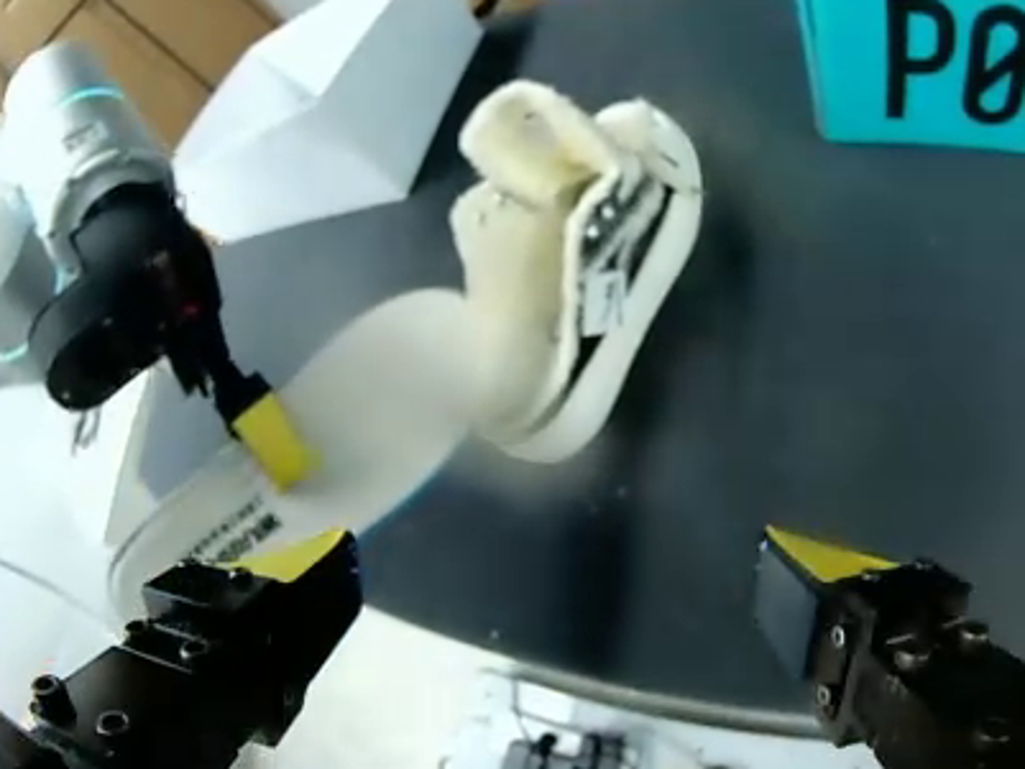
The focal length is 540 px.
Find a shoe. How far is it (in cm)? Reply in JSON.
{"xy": [573, 231], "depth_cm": 26.8}
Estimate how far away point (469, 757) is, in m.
0.84
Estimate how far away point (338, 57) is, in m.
0.68
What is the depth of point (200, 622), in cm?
5.8
